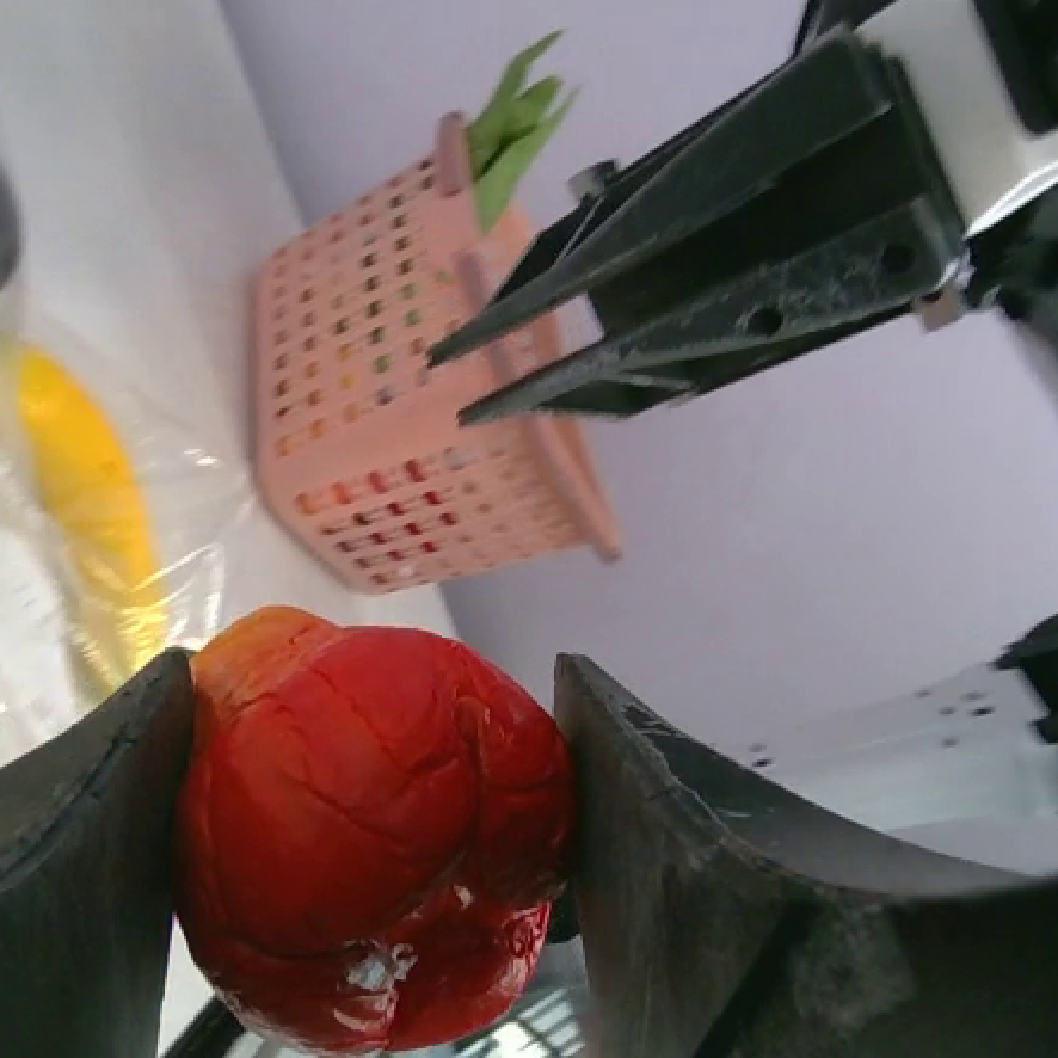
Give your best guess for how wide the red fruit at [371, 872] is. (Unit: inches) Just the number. 2.0
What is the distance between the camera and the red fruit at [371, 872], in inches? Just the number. 4.2
